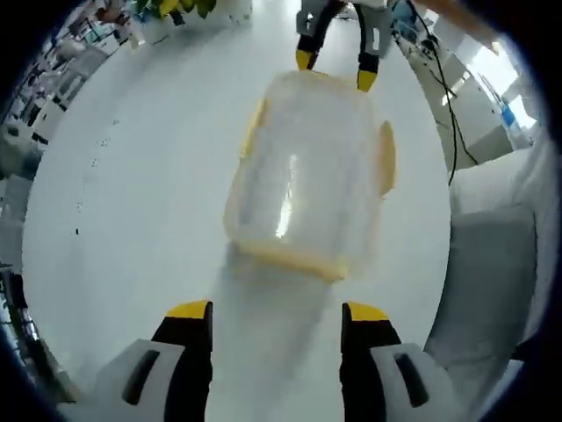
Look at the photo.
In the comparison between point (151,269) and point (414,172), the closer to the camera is point (151,269).
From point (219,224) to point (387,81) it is 39.6 centimetres.
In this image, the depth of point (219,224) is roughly 18.3 centimetres.
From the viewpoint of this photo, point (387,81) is 24.5 centimetres away.
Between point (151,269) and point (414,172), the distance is 36.1 centimetres.
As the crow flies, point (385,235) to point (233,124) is 22.5 centimetres.
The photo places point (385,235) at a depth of 18.8 centimetres.
